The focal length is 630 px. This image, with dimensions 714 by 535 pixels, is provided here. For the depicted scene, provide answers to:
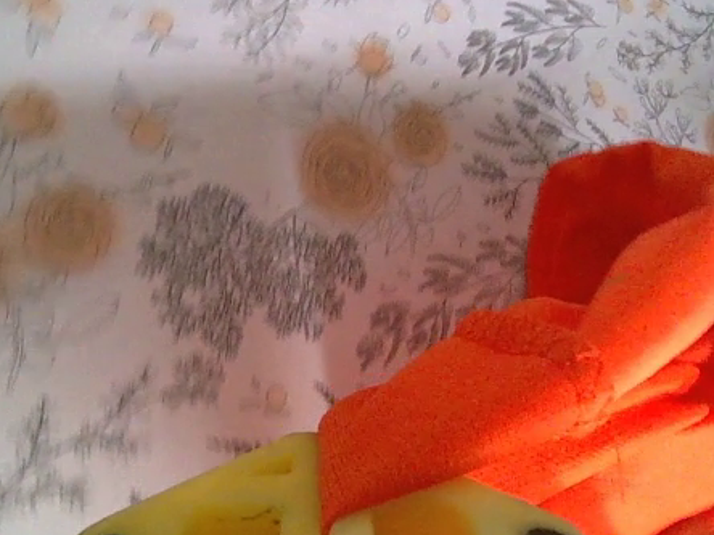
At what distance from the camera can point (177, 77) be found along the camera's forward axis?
22.0cm

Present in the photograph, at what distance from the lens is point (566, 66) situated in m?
0.322

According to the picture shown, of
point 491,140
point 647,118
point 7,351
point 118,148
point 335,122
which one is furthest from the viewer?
point 647,118

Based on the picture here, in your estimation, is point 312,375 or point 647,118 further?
point 647,118

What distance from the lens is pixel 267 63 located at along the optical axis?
0.782ft

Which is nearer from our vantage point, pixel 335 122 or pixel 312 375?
pixel 312 375

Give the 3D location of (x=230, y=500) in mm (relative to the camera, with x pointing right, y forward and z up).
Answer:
(-15, 72, -27)

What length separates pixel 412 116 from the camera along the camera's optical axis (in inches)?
10.58

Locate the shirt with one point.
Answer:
[631, 333]

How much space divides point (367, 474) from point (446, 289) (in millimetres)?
189

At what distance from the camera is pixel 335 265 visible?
240mm

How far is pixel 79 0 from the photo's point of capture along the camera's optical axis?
20.7cm

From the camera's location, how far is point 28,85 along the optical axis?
0.194 m

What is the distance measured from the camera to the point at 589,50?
332mm

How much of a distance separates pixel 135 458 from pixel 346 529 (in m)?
0.149

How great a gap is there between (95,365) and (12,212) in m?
0.054

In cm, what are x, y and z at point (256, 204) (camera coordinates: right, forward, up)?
(-3.7, 22.7, 2.3)

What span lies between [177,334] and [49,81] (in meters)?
0.095
